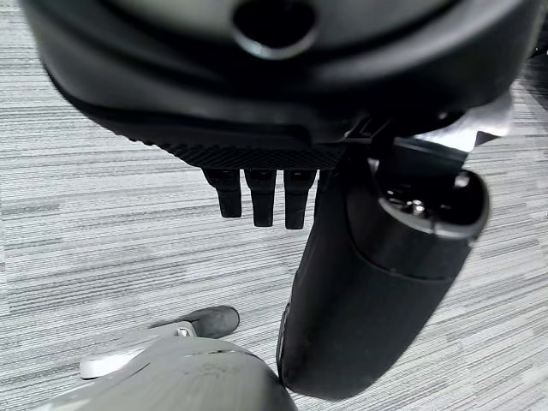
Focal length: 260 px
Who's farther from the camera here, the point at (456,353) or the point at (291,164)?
The point at (456,353)

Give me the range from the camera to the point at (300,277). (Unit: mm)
About 74 mm

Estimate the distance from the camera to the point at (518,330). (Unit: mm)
About 765 mm

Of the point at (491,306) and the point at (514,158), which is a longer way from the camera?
The point at (514,158)

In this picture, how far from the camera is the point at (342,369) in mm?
About 72 mm

